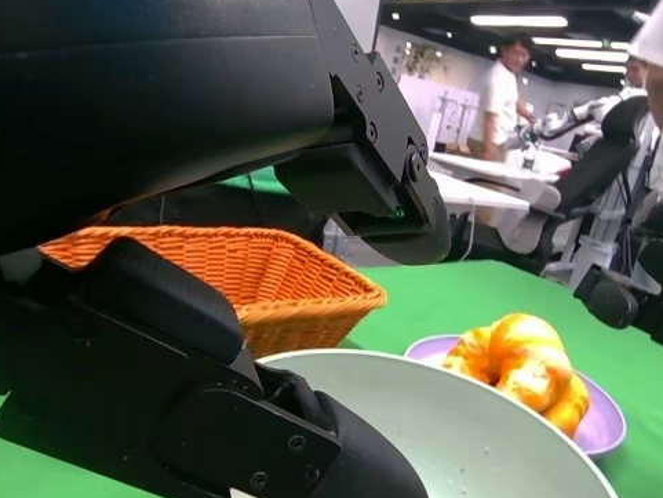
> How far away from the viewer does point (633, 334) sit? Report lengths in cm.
74.7 centimeters
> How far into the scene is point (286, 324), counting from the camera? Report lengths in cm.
41.2 centimeters
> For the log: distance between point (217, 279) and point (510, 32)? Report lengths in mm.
5837 millimeters
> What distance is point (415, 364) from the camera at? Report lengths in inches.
13.1 inches
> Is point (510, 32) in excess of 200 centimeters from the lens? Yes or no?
Yes
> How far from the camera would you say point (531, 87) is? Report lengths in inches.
223.3 inches
